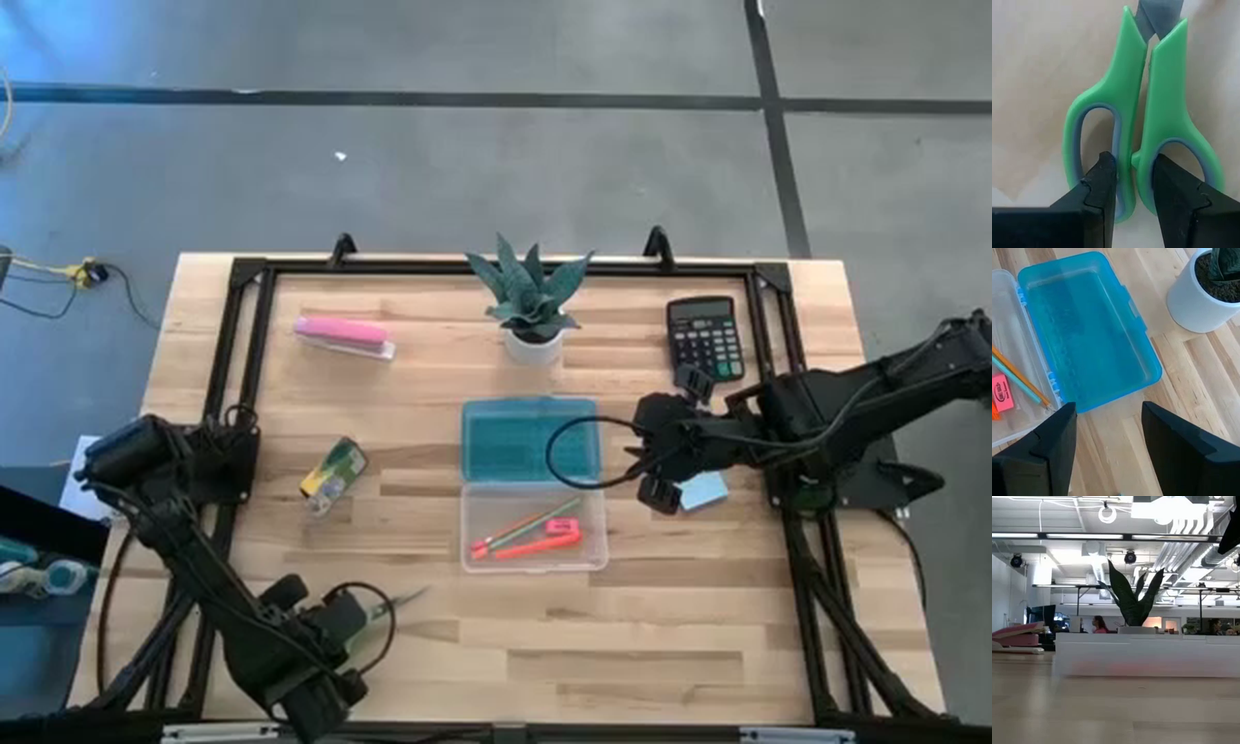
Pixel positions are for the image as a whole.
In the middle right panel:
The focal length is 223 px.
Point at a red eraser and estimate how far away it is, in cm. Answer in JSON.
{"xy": [1001, 394], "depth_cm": 27.7}
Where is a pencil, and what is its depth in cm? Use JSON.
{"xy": [997, 362], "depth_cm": 28.8}
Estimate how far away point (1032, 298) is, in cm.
33.0
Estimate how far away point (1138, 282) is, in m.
0.361
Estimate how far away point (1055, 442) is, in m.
0.066
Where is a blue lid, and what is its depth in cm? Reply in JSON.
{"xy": [1087, 331], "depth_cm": 32.4}
